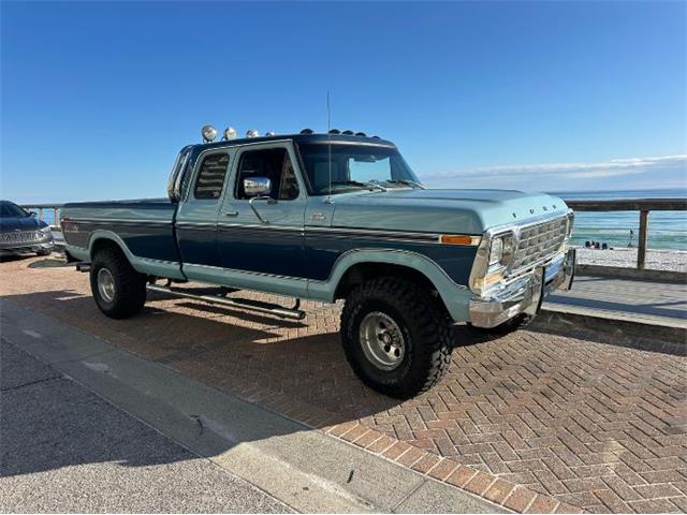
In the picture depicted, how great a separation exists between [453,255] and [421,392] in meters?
1.13

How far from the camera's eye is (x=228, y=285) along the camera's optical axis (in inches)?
216

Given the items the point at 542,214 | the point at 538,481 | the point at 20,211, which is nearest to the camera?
the point at 538,481

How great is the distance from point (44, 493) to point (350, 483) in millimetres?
1771

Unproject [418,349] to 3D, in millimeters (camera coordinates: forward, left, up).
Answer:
(3891, -564, -694)

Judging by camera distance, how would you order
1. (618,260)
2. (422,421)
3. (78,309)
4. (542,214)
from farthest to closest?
(618,260) > (78,309) > (542,214) > (422,421)

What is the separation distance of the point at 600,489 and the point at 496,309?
1246mm

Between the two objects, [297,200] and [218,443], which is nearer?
[218,443]

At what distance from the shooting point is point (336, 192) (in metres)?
4.69

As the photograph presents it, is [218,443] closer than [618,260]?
Yes

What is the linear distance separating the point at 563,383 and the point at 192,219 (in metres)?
4.03

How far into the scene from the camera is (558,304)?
20.2ft

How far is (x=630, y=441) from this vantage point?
338 cm

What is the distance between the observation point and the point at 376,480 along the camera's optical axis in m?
3.03

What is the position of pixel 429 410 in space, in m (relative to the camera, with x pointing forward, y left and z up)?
(3.93, -0.66, -1.17)

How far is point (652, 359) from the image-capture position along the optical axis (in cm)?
477

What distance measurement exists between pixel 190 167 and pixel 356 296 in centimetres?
283

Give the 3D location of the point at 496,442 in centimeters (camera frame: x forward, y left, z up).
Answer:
(343, -102, -123)

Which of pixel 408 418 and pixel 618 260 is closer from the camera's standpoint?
pixel 408 418

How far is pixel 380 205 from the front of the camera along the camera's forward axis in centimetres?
412

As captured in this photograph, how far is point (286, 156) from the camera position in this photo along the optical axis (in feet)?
16.2

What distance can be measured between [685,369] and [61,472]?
496cm

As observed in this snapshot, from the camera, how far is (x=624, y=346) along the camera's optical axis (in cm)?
514
